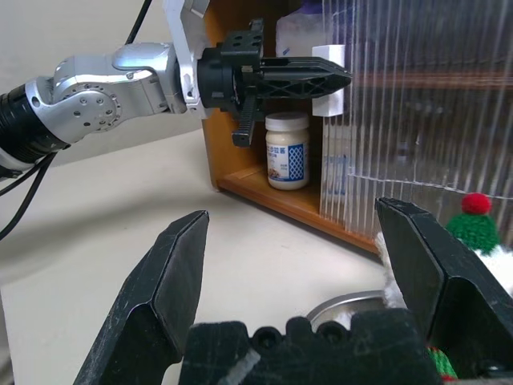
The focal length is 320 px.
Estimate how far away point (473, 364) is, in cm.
6.2
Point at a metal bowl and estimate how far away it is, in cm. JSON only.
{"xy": [364, 301], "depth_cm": 23.5}
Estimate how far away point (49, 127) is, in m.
0.261
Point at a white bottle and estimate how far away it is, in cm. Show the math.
Location: (287, 136)
Opposite edges: (286, 112), (289, 189)
Apparent size = √((289 - 286)² + (189 - 112)²) = 77 px
Real size ≈ 9.4 cm
Depth = focal length · real size / apparent size = 320 · 9.4 / 77 = 39.1 cm
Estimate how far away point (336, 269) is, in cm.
27.8
